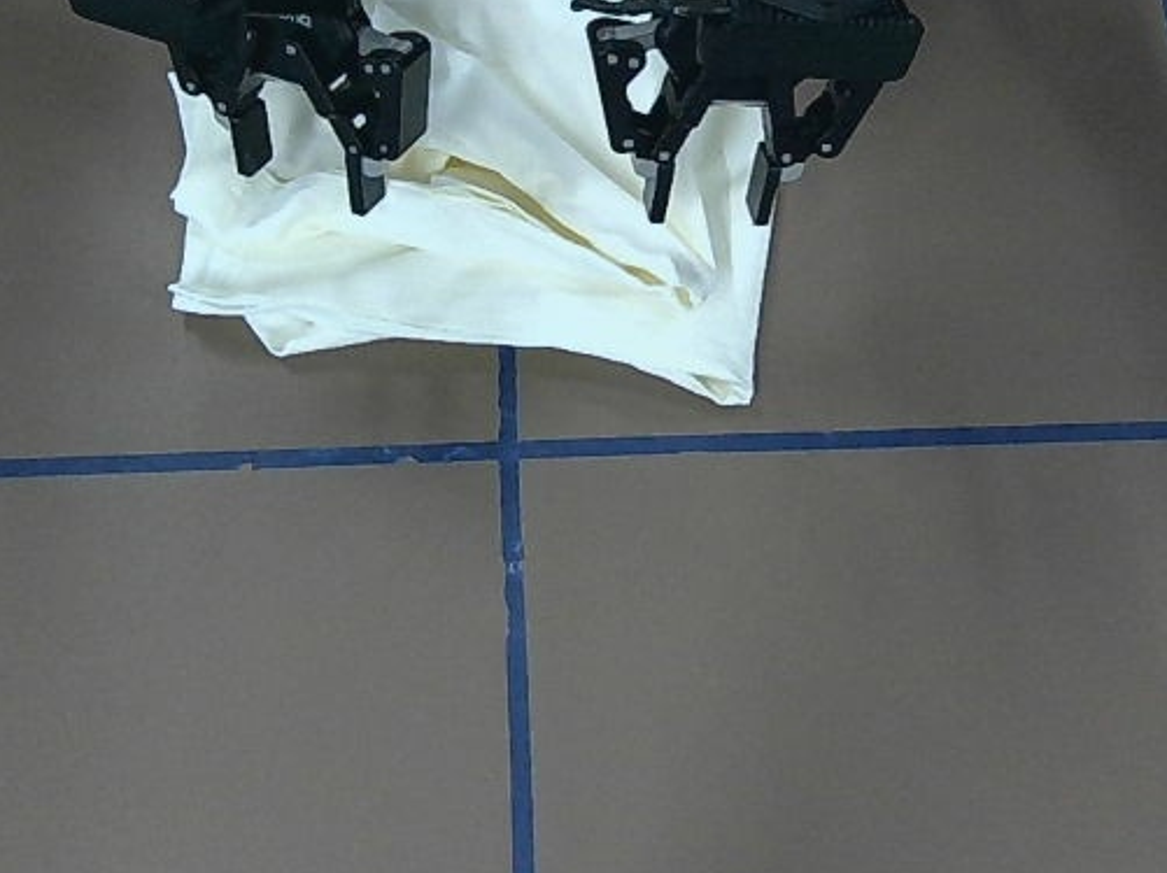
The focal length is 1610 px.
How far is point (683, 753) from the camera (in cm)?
78.0
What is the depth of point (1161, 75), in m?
0.951
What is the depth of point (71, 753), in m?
0.761
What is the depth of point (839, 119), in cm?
74.7
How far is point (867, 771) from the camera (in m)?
0.777
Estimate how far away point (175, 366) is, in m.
0.844
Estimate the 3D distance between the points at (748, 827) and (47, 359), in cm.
43.0
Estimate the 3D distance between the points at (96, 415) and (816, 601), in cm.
38.2
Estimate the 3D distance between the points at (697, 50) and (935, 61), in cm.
27.8
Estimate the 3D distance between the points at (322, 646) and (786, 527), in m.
0.239
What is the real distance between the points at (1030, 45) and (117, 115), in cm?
53.1
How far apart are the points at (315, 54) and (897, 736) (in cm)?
43.0
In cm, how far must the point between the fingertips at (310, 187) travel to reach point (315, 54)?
9.6
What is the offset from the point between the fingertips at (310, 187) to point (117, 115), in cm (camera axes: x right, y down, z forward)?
-12.4, -4.3, 7.9
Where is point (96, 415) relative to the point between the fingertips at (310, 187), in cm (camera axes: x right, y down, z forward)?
-11.3, 11.8, 1.1
